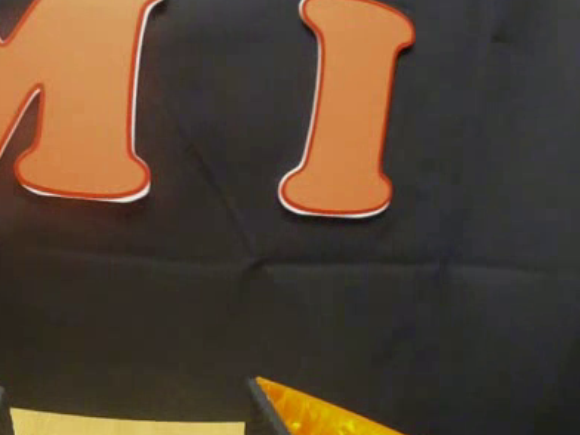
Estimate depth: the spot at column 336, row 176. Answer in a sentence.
Looking through the camera, the spot at column 336, row 176 is about 61.4 centimetres away.
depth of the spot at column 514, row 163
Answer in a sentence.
From the viewpoint of this photo, the spot at column 514, row 163 is 73.9 centimetres away.
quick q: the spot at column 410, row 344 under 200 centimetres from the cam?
Yes
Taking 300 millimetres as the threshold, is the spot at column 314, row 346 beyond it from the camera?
Yes
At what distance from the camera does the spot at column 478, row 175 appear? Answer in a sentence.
The camera sees the spot at column 478, row 175 at a depth of 71.1 centimetres.
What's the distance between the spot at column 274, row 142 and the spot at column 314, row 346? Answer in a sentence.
The direct distance between the spot at column 274, row 142 and the spot at column 314, row 346 works out to 34.5 centimetres.
